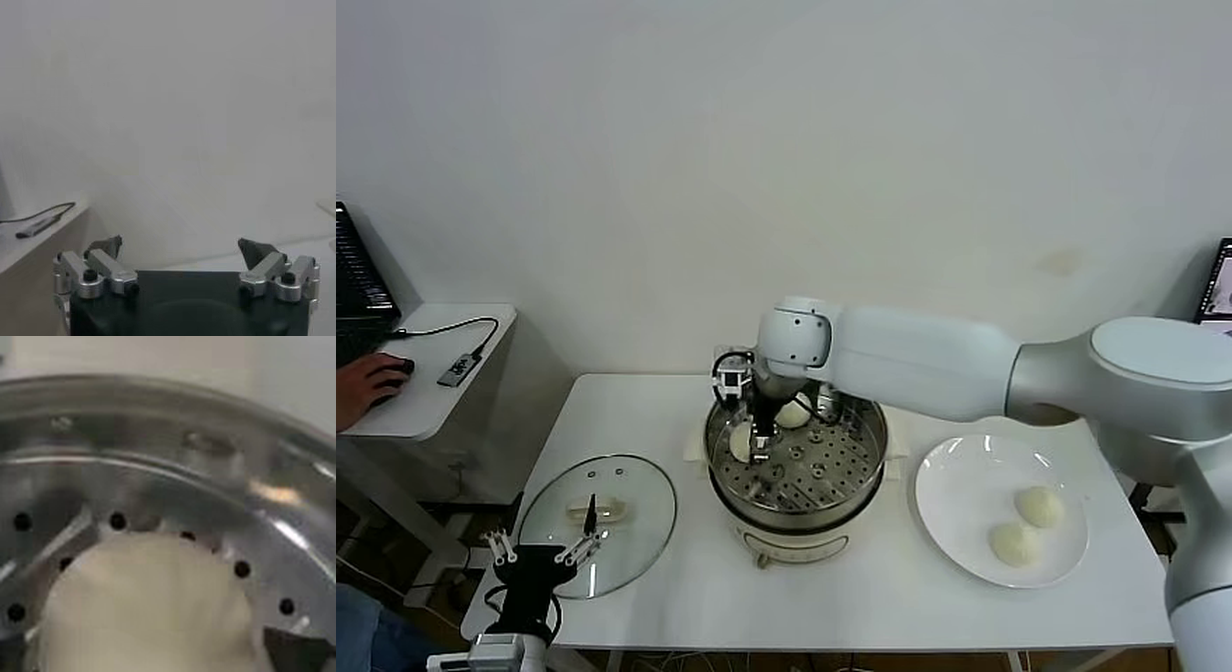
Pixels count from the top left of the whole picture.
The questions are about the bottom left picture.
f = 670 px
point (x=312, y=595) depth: 10.2 in.
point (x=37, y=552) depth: 9.4 in.
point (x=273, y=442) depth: 9.4 in.
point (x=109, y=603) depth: 8.8 in.
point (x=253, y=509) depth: 10.1 in.
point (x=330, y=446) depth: 9.1 in.
